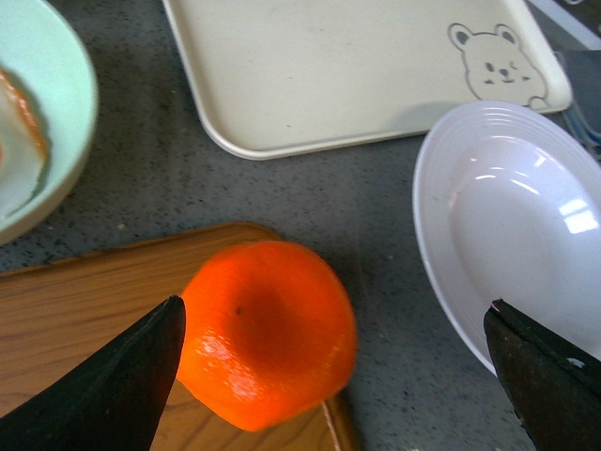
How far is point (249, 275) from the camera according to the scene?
0.140 m

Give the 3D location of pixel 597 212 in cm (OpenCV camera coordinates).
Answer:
(23.8, -1.5, 29.7)

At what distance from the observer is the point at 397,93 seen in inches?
11.88

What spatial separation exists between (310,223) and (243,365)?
12.5 cm

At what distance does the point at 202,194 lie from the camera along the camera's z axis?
0.719 ft

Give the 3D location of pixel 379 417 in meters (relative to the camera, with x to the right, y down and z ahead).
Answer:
(0.046, 0.107, 0.214)

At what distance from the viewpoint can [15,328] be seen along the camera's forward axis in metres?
0.161

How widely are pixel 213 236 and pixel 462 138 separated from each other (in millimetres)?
185

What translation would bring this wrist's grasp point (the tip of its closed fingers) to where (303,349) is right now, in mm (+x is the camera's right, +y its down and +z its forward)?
(-7, 21, 32)

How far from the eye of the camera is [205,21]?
0.261 m

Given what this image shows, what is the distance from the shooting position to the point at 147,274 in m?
0.186

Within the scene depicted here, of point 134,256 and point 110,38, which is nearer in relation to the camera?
point 134,256

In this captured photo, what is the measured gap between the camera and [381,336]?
9.08 inches

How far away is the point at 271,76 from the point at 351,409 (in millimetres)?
222

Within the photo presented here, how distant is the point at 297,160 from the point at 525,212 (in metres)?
0.191

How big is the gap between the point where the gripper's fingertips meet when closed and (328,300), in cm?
4.4

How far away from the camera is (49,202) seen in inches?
5.75

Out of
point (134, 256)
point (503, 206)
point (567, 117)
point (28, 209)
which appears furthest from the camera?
point (567, 117)

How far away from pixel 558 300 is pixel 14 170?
1.161 ft

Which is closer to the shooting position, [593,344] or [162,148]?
[162,148]

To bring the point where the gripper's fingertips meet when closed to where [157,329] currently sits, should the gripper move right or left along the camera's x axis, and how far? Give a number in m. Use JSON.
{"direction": "left", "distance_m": 0.041}

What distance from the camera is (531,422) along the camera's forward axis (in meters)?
0.084

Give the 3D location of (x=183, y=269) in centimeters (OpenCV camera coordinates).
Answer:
(-6.0, 2.0, 19.3)

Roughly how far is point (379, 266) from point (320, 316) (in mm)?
113

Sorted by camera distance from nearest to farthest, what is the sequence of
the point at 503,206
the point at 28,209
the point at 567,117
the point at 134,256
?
the point at 28,209 < the point at 134,256 < the point at 503,206 < the point at 567,117

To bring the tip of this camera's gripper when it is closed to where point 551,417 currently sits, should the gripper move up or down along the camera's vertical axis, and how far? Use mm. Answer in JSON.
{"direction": "down", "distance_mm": 18}

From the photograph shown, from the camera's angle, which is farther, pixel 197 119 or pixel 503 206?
pixel 503 206
